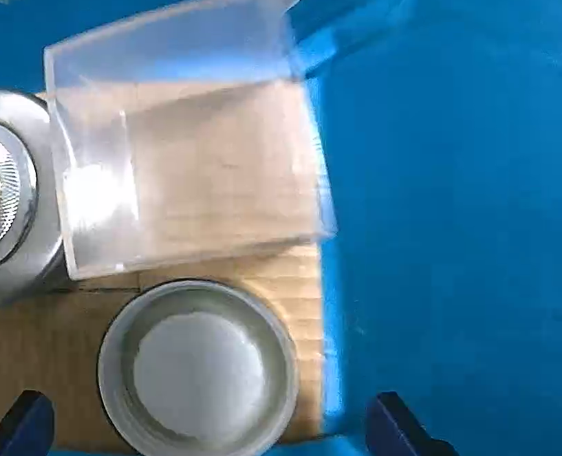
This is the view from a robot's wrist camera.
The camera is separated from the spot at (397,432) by 3.6 inches.
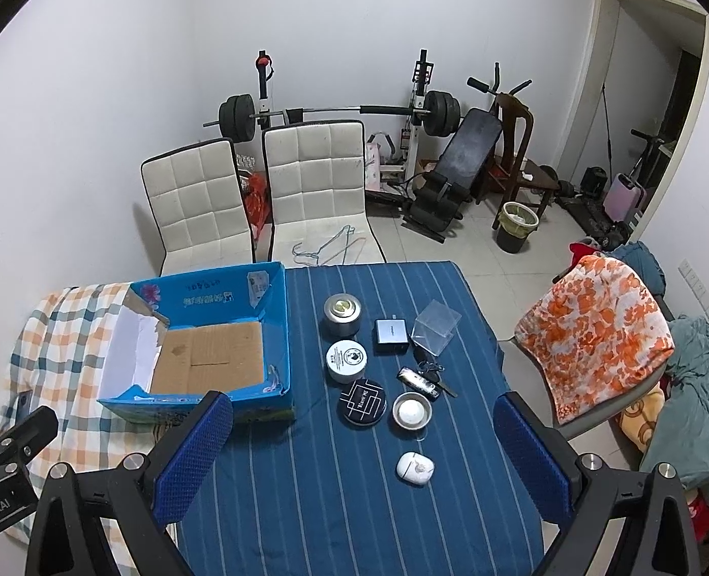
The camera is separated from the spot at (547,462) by 2.6 inches.
